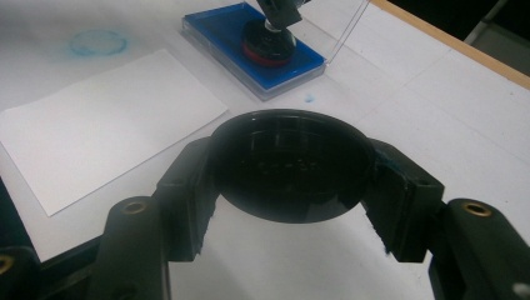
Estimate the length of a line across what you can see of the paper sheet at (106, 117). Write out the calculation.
Actual span: about 14.5 cm
Endpoints: (18, 168), (186, 71)
Span in pixels = sqrt((186 - 18)^2 + (168 - 71)^2) = 194 px
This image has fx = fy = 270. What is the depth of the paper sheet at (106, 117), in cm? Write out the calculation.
Depth = focal length * actual span / span in pixels = 270 * 14.5 / 194 = 20.2 cm
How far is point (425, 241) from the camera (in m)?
0.074
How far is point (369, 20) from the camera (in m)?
0.392
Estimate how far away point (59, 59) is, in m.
0.239
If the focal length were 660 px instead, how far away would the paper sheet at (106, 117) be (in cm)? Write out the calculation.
Depth = focal length * actual span / span in pixels = 660 * 14.5 / 194 = 49.3 cm
